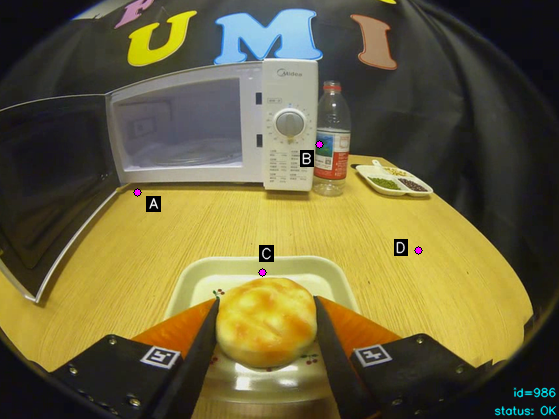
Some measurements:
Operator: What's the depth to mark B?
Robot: Around 33.1 centimeters.
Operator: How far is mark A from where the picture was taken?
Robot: Around 36.4 centimeters.
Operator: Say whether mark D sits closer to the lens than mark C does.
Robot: No.
